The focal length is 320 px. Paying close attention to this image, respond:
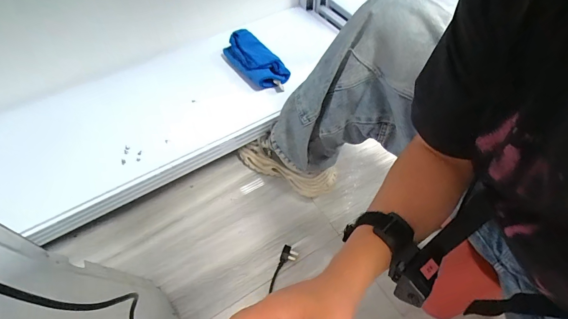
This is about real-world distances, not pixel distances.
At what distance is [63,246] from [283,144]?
0.545m

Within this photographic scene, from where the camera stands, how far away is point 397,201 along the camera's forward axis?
1.242ft

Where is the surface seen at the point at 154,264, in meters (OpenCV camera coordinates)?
(-0.289, 0.233, 0.715)

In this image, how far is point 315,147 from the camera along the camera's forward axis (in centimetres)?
69.0

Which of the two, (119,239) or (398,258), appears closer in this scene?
(398,258)

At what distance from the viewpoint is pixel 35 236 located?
0.637 meters

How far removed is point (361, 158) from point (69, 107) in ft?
2.672

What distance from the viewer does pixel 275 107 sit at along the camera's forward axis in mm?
1259

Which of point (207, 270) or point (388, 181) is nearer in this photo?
point (388, 181)

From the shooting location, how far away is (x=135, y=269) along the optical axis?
699 millimetres

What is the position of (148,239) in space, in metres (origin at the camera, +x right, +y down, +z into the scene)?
(-0.323, 0.190, 0.762)

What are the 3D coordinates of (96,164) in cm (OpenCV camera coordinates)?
(-59.6, 1.7, 101.7)

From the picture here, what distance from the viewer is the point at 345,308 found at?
0.907 feet

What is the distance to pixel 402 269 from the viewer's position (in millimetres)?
332

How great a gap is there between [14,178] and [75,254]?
1.344 feet

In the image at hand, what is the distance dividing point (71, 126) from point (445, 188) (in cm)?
96.6

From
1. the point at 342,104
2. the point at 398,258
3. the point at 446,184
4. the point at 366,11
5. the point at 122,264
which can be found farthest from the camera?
the point at 122,264

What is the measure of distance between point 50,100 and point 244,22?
1.883 ft

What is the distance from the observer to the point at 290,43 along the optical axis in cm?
116.5

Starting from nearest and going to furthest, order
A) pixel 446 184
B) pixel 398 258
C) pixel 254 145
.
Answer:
1. pixel 398 258
2. pixel 446 184
3. pixel 254 145

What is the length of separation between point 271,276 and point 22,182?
0.792 meters

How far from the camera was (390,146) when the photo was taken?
1.861 feet

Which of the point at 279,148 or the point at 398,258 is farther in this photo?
the point at 279,148
